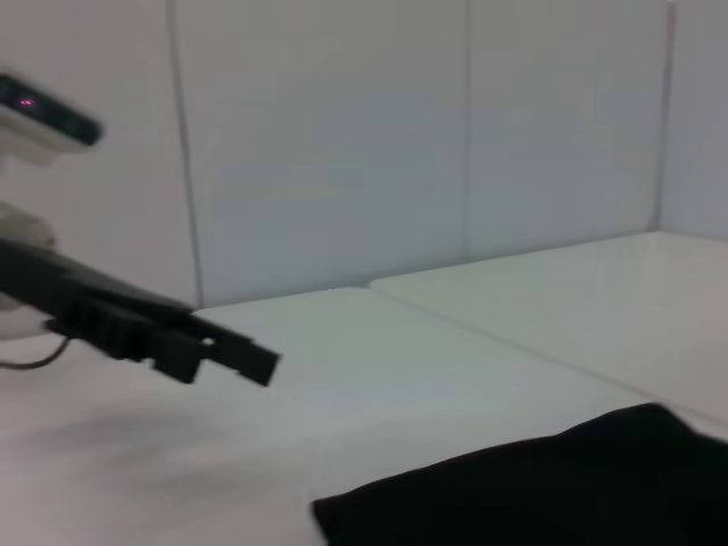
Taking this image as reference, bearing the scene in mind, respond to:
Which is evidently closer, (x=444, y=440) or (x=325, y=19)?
(x=444, y=440)

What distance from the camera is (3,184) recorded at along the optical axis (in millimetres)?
676

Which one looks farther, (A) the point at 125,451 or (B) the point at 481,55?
(B) the point at 481,55

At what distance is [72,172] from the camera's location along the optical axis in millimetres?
708

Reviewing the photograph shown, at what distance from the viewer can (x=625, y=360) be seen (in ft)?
1.967

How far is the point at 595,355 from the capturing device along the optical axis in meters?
0.611

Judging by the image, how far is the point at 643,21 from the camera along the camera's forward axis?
1.057 metres

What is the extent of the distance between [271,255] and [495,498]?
0.511m

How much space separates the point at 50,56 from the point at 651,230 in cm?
94.1

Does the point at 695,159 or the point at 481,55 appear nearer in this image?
the point at 481,55

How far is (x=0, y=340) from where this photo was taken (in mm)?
693

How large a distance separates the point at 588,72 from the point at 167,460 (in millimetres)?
845

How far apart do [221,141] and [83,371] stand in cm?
30.2

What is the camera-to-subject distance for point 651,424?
18.58 inches

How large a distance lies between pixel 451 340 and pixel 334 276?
267 mm

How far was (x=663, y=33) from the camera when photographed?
1.085 metres

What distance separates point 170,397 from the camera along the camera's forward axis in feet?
1.790

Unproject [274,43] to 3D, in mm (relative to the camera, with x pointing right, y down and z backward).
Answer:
(-109, -260, -781)

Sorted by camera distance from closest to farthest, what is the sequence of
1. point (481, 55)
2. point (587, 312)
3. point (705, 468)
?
point (705, 468) < point (587, 312) < point (481, 55)

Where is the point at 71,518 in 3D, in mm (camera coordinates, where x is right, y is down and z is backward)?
(-167, 136, -387)

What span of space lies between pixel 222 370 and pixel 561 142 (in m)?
0.657

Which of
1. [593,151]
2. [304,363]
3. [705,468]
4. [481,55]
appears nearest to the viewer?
[705,468]

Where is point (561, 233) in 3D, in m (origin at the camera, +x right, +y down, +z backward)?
(0.296, -0.063, -1.075)
